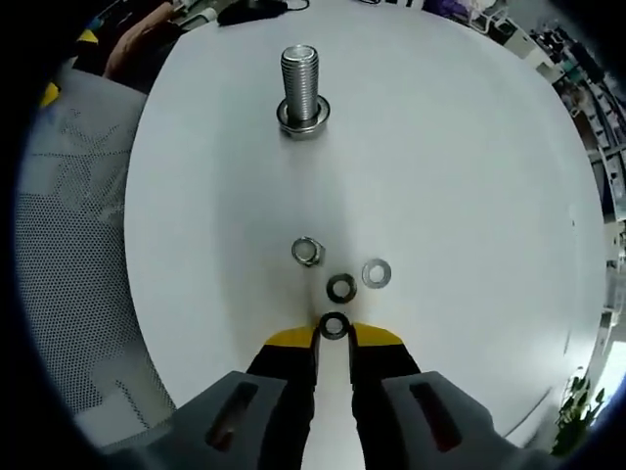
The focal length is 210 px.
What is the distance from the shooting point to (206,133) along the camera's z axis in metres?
0.140

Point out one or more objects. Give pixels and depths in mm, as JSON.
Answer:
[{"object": "white table", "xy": [461, 175], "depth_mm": 145}, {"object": "dark washer", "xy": [335, 325], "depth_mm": 125}, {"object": "threaded stud", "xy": [299, 88], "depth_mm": 91}, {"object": "hex nut", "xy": [306, 251], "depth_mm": 133}, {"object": "silver washer", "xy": [376, 274], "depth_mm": 133}]

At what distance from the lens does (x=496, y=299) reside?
0.443ft

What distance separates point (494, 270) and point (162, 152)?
0.325 m

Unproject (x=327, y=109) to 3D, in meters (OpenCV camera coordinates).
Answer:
(0.001, -0.082, 0.121)

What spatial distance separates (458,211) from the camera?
0.463ft

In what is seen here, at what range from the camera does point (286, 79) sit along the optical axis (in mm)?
85

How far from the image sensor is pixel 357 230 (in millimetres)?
136

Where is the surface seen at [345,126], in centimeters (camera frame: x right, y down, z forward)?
(1.5, -8.1, 14.4)

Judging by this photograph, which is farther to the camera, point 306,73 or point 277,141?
point 277,141

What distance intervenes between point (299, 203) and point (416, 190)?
8.6cm

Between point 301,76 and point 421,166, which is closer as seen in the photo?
point 301,76

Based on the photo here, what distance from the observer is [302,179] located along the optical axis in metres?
0.138

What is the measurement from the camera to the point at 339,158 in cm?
14.1

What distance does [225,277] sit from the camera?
12.9 centimetres

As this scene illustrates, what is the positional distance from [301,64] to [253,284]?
13.3 cm

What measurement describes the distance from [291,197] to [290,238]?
2.8cm
